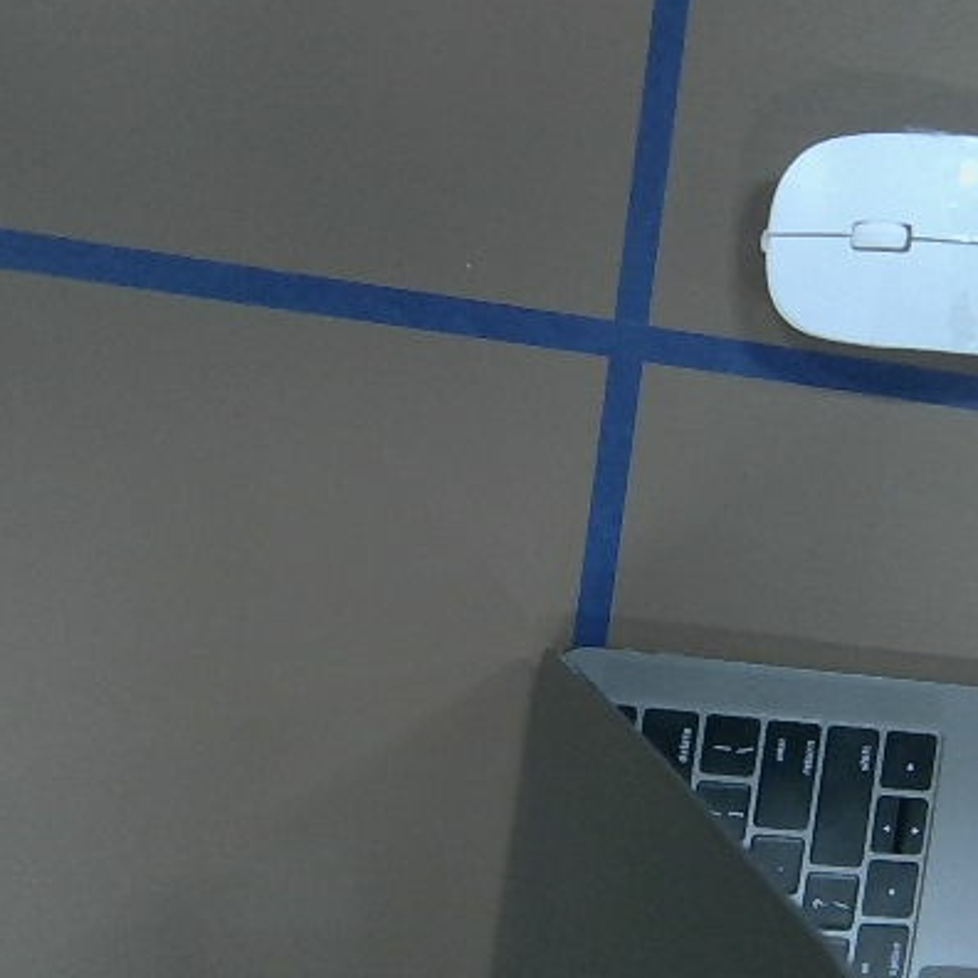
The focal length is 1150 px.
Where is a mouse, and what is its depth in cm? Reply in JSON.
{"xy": [907, 240], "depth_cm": 31.1}
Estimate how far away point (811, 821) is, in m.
0.327
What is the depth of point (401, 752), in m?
0.318
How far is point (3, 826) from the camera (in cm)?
30.1
